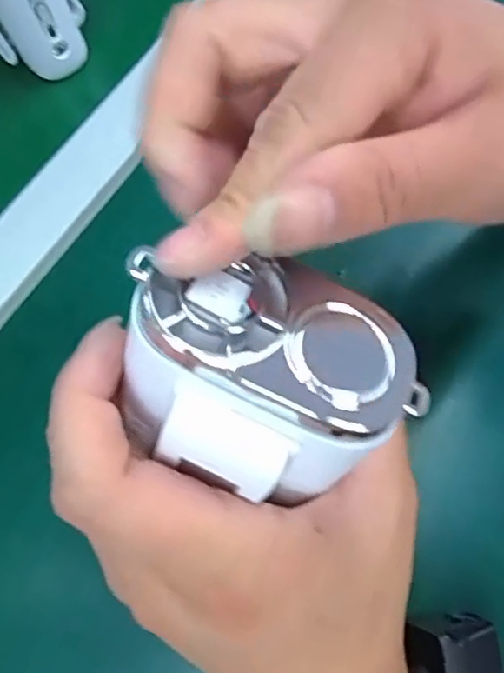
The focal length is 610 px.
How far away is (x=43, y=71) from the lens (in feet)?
1.21

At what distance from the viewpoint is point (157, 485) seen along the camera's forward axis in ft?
0.47

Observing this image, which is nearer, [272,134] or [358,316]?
[272,134]

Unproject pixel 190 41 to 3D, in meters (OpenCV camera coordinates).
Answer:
(-0.015, -0.071, 0.138)

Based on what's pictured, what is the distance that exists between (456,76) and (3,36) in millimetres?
314

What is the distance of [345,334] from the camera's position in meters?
0.15

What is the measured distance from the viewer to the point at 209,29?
13.7 centimetres

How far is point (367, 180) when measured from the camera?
0.13 meters

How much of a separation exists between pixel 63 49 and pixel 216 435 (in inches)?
12.09

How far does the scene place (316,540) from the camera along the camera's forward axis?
15.8 centimetres

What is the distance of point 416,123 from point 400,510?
0.10 meters

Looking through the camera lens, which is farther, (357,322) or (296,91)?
(357,322)

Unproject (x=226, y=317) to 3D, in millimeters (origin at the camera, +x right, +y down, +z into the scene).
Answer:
(-6, -5, 139)

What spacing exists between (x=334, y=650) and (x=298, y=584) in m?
0.02

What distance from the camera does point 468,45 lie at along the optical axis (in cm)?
13.2

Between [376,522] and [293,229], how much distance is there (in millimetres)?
84

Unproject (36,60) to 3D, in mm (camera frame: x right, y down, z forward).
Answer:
(-133, -171, 361)

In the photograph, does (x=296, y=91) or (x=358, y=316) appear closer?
(x=296, y=91)

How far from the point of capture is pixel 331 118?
130mm

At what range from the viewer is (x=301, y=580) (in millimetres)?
155
